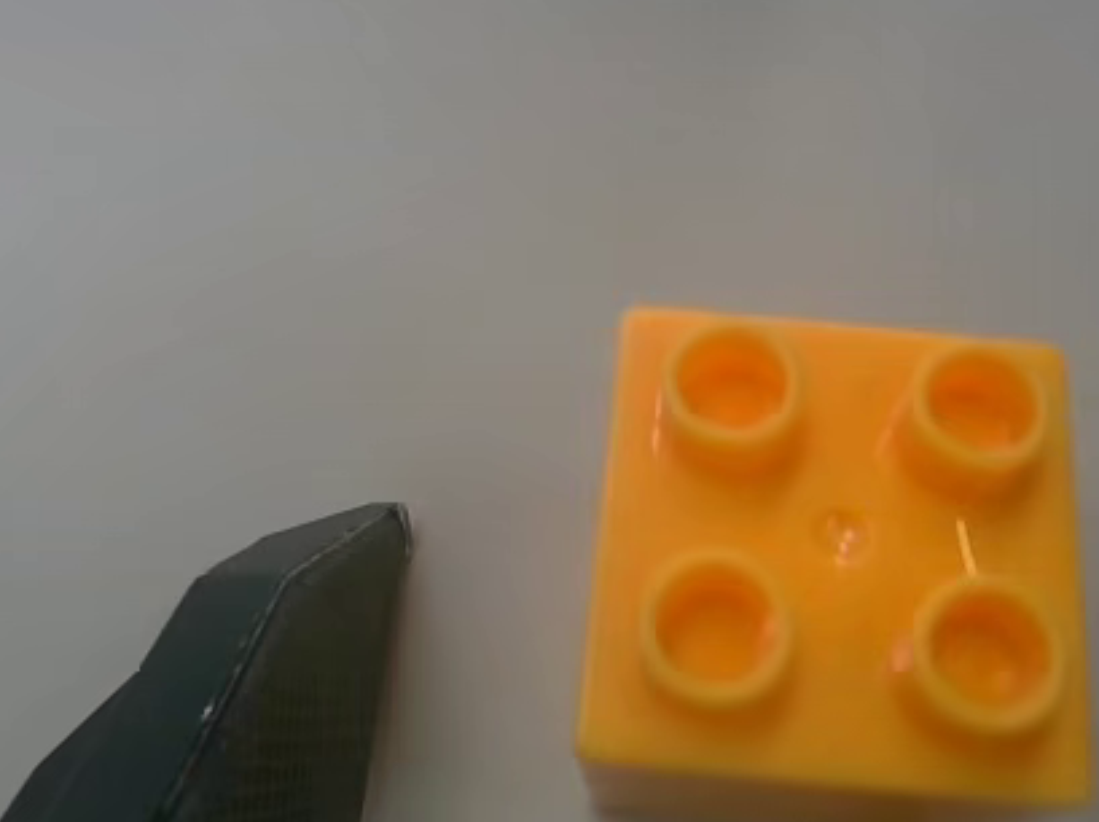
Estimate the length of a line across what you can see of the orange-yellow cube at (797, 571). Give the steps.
Real span ~ 3.5 cm
Opposite edges: (596, 553), (1077, 598)
Span in pixels = sqrt((1077 - 596)**2 + (598 - 553)**2) = 483 px
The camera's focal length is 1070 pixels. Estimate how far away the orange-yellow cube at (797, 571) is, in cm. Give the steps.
Distance = focal length * real span / span in pixels = 1070 * 3.5 / 483 = 7.8 cm
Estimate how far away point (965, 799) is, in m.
0.073
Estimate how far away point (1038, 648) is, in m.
0.073
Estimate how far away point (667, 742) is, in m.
0.073
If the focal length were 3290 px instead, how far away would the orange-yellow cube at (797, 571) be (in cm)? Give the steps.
Distance = focal length * real span / span in pixels = 3290 * 3.5 / 483 = 23.8 cm
